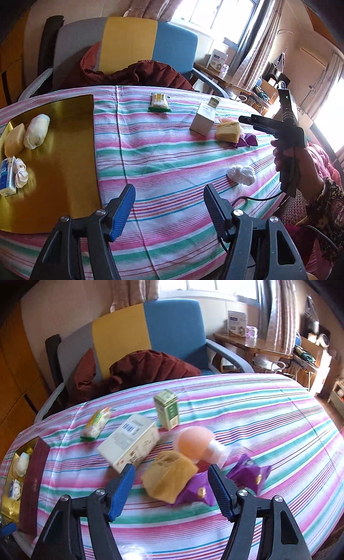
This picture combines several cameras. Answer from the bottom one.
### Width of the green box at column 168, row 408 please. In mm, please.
40 millimeters

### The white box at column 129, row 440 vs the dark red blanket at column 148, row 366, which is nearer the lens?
the white box

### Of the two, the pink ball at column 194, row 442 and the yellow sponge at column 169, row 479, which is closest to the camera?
the yellow sponge

